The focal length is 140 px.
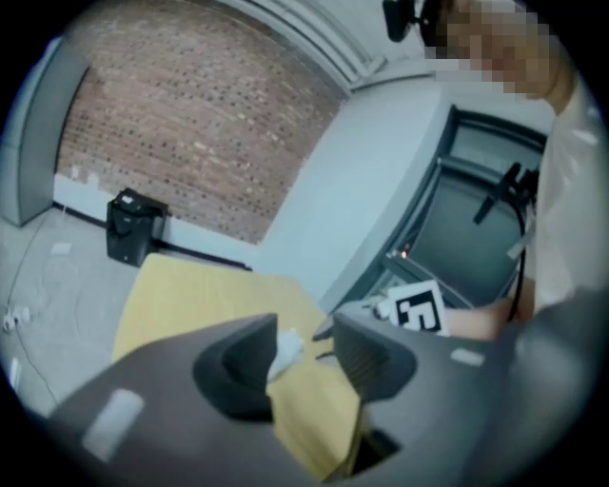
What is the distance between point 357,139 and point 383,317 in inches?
53.97

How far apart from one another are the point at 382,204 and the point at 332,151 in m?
0.861

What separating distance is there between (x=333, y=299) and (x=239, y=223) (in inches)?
51.01

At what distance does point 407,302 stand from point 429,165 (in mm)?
1177

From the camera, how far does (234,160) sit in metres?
1.210

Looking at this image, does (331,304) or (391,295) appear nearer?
(391,295)

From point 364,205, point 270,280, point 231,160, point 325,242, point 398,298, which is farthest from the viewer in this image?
point 231,160

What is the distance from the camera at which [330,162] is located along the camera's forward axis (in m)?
1.220

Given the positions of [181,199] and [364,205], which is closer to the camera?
[364,205]

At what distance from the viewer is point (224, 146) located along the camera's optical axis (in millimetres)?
1091

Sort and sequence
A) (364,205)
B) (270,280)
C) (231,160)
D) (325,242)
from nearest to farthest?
1. (270,280)
2. (364,205)
3. (325,242)
4. (231,160)

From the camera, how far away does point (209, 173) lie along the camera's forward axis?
1.155 meters

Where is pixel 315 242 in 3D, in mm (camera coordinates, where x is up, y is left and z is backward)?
(18, -67, -1069)

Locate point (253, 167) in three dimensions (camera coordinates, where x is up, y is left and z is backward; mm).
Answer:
(798, 550, -1336)

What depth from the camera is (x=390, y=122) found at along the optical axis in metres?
0.818

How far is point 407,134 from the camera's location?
0.700 m

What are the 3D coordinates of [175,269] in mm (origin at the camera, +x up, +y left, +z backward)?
(-77, 400, -345)

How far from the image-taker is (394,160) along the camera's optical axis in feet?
2.454

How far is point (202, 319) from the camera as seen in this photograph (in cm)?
28.3

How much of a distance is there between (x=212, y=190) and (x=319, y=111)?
1478mm

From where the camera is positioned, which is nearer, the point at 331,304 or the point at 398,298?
the point at 398,298

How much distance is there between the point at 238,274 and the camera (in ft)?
1.695

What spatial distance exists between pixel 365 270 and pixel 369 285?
0.714 ft
